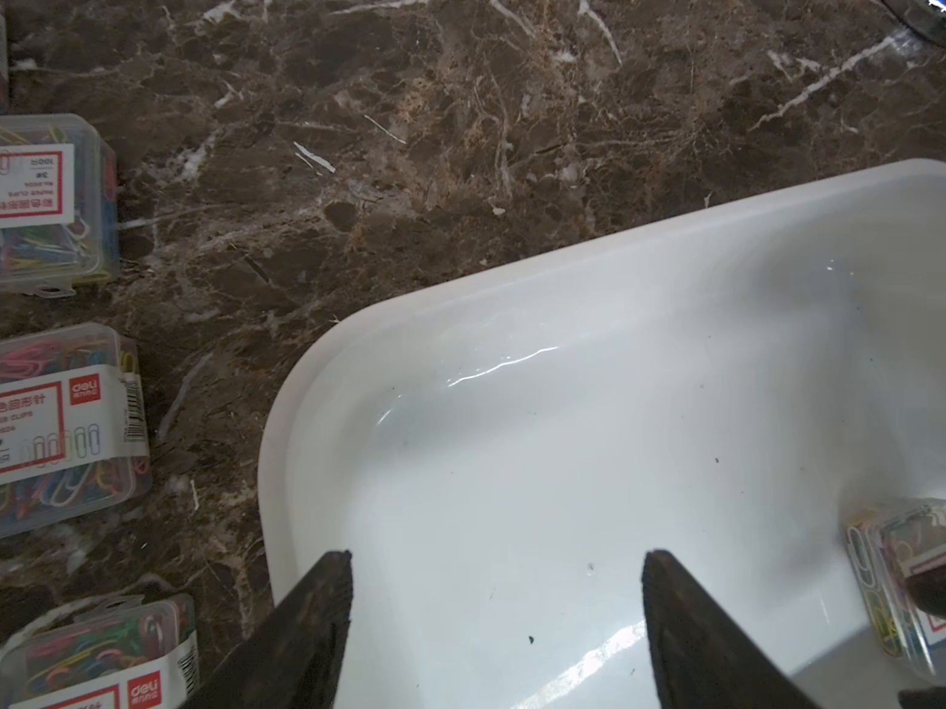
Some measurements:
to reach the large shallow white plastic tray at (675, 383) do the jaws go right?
Yes

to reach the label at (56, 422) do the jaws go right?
No

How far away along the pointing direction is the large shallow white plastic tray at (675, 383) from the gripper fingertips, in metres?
0.127 metres

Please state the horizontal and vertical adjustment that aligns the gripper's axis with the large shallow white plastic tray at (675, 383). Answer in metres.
0.099 metres right and 0.031 metres down

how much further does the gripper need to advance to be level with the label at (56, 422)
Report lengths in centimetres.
6.3 centimetres

